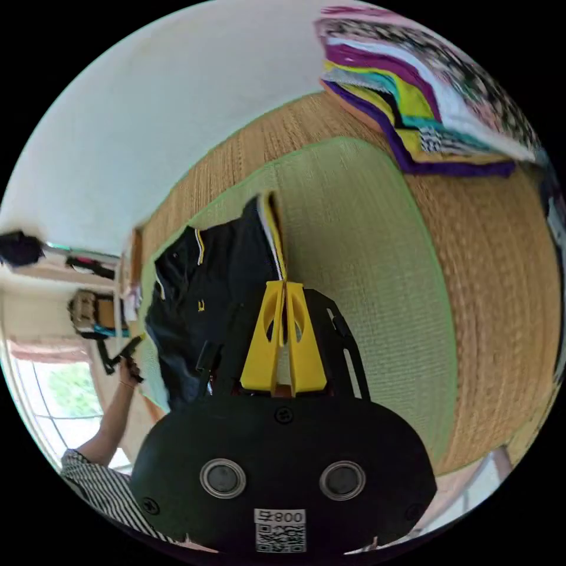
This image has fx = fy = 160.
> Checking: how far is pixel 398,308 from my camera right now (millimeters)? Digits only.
195
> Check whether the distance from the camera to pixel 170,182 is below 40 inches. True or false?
True.
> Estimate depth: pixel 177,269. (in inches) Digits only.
16.6
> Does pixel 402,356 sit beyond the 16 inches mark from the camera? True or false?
False.
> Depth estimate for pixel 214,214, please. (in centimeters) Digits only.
37.7
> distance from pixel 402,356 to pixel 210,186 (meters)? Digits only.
0.597
